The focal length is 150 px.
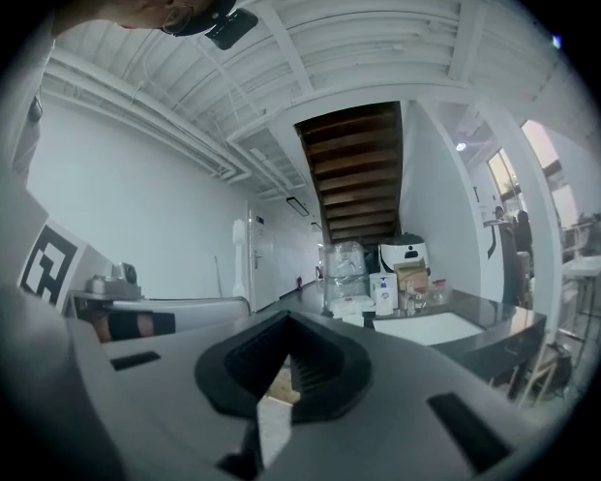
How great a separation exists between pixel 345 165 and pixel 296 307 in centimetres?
250.5

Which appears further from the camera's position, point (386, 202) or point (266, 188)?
point (266, 188)

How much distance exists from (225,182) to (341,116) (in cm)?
190.5

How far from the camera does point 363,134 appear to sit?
150.6 centimetres

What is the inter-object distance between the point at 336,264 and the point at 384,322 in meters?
1.18

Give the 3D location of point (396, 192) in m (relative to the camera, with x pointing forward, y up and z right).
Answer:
(1.922, 0.724, 1.434)

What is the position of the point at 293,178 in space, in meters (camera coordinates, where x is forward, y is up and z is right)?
(2.822, 1.254, -0.132)

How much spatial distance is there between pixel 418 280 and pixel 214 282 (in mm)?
2332

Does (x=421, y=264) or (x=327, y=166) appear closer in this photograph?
(x=421, y=264)

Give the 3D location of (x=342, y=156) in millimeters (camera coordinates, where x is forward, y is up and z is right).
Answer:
(1781, 1132, 565)

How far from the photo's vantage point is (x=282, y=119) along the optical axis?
1.28m

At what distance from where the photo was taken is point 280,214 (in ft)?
11.96

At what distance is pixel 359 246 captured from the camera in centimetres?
175.8

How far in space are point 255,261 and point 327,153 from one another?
2090 mm

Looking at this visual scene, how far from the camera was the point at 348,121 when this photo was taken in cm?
136.4

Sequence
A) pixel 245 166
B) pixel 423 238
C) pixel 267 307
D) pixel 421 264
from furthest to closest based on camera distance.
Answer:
1. pixel 267 307
2. pixel 245 166
3. pixel 423 238
4. pixel 421 264

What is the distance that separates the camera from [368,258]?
2.30m

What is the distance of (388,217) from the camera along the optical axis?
7.631 feet

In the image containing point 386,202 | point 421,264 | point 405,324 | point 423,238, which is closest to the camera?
point 405,324

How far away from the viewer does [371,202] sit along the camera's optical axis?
2.24 m

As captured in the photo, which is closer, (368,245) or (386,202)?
(386,202)

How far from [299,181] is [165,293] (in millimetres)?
2888

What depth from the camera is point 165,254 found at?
118.5cm
